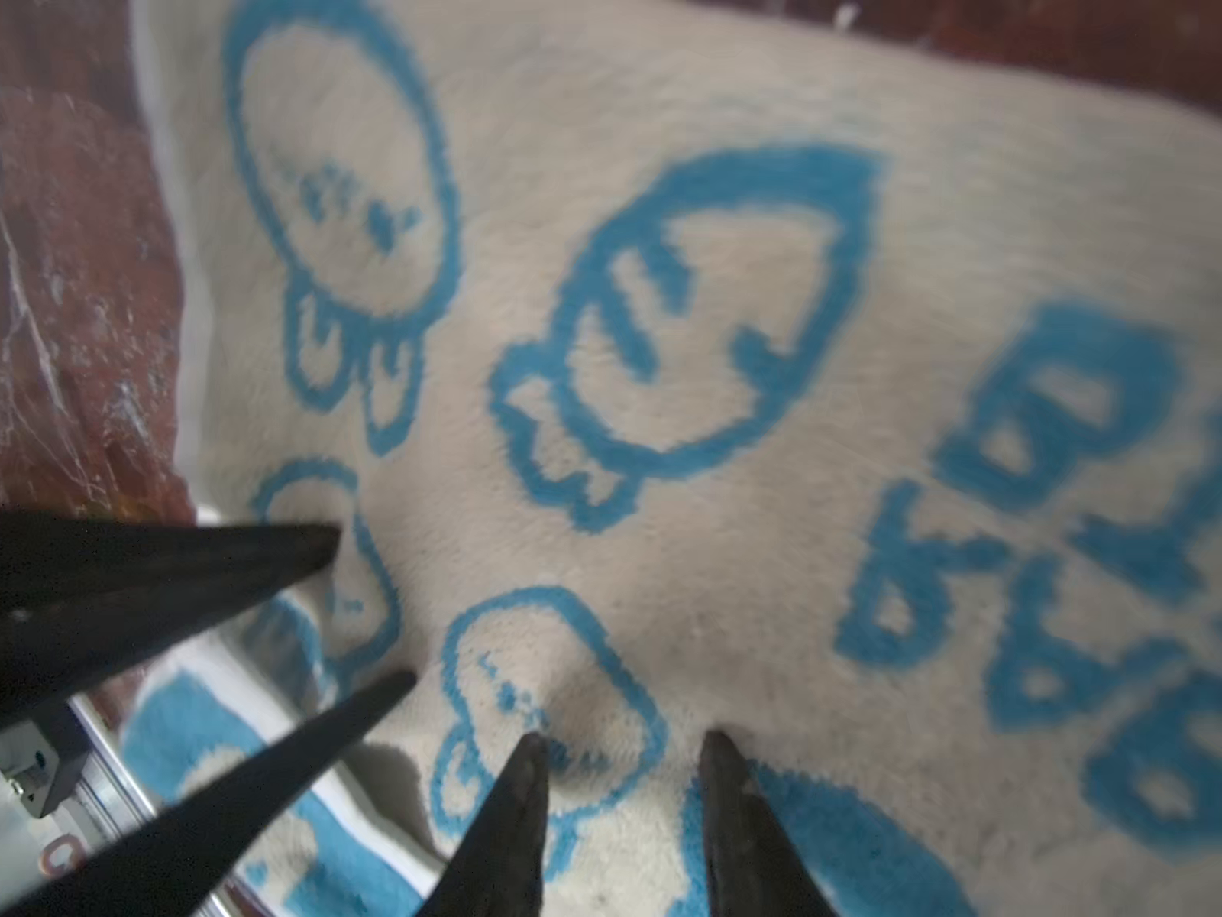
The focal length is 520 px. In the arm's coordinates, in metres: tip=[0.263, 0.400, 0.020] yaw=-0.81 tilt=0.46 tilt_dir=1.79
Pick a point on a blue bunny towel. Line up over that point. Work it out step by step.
Blue bunny towel: pixel (807, 383)
Spot straight below the gripper: (623, 737)
Offset right in the picture: about 0.028 m
Offset up in the picture: about 0.063 m
Picture right, in the arm's axes = (cos(yaw), sin(yaw)) = (cos(-0.81), sin(-0.81)) = (0.689, -0.724)
Picture up, in the arm's axes = (-sin(yaw), cos(yaw)) = (0.724, 0.689)
Move = offset right * picture right + offset up * picture up = 0.028 * (0.689, -0.724) + 0.063 * (0.724, 0.689) = (0.065, 0.023) m
Goal = tip + move = (0.263, 0.400) + (0.065, 0.023) = (0.328, 0.423) m
Distance to move = sqrt(0.065^2 + 0.023^2) = 0.069 m
Lined up before moving (within 0.02 m)? 0.069 >= 0.02, so no
